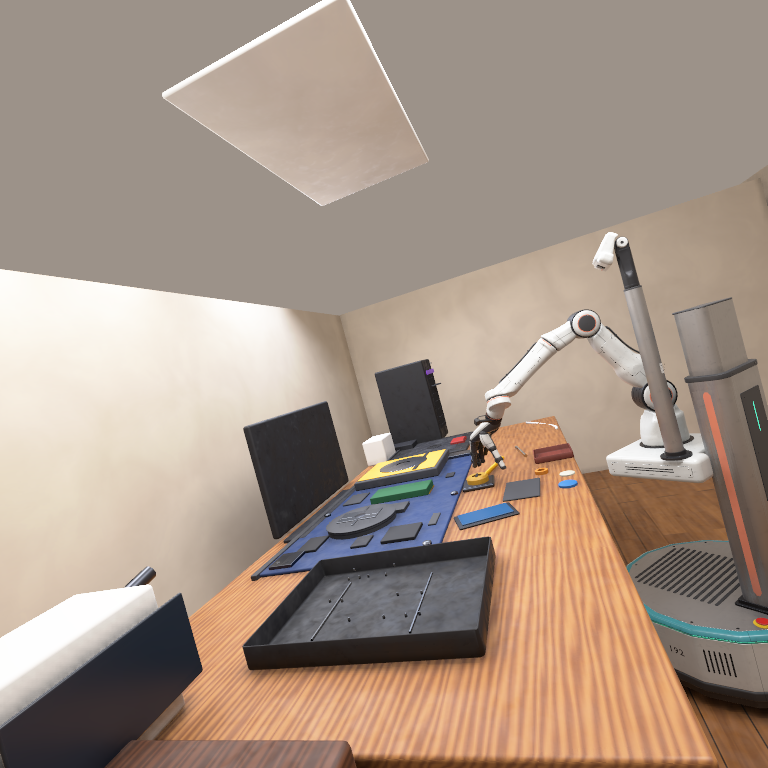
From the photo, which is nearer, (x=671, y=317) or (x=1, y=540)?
(x=1, y=540)

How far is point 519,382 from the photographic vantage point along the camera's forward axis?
1.646 metres

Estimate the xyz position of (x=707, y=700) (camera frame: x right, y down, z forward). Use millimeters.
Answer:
(1025, 1002, 1403)

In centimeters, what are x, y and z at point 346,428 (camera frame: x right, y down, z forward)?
(-32.6, 38.6, 384.7)

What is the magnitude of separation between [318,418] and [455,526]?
1117mm

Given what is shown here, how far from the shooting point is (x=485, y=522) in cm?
141.0

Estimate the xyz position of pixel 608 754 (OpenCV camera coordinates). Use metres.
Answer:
(0.285, 0.471, 0.563)

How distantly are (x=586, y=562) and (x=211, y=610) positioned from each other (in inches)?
41.60

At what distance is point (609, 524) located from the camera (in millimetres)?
2763

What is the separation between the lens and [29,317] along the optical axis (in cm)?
155.7

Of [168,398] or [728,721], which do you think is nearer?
[728,721]

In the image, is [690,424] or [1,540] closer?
[1,540]

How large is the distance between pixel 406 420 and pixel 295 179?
169.7 cm

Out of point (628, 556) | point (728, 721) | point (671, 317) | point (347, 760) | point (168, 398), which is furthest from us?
point (671, 317)

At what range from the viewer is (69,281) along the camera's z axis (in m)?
1.735

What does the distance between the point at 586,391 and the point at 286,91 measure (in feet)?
10.542

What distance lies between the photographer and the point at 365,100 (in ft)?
5.533

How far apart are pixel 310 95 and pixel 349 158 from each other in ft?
1.707

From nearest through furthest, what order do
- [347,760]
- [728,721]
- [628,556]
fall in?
[347,760] < [728,721] < [628,556]

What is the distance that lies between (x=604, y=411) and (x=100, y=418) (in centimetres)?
357.5

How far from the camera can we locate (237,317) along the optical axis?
273.4cm

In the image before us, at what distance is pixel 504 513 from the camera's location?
142.2cm

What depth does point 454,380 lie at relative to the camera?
4069 mm
